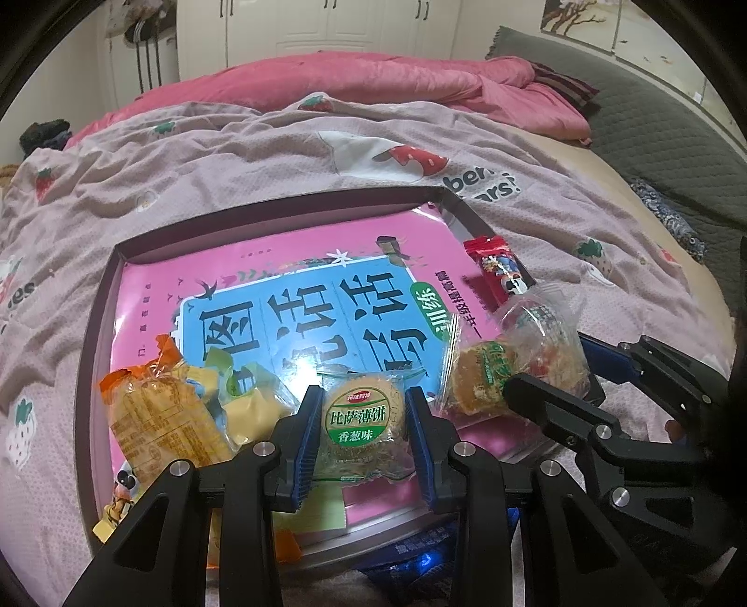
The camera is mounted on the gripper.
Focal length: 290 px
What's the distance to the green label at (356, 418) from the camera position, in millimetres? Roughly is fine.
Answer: ~103 mm
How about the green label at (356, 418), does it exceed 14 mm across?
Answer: yep
